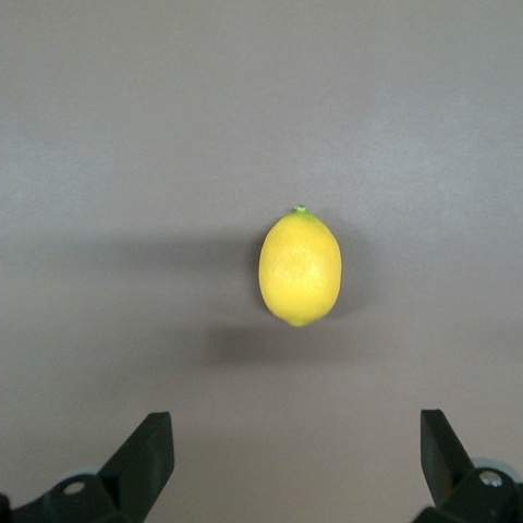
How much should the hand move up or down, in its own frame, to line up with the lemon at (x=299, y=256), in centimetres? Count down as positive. -4.8
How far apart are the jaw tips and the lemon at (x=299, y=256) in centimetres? 15.4
